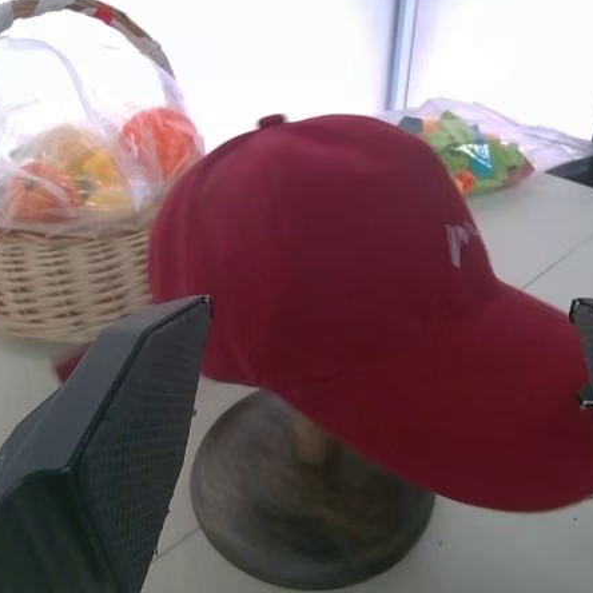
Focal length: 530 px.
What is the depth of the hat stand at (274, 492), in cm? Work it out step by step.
Actual size ≈ 13.1 cm
Edge pixels: (199, 446), (392, 566)
Size in pixels = √((392 - 199)² + (566 - 446)²) = 227 px
Depth = focal length · actual size / size in pixels = 530 · 13.1 / 227 = 30.6 cm
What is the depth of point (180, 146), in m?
0.422
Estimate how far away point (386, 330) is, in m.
0.197
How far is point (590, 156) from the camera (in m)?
0.861
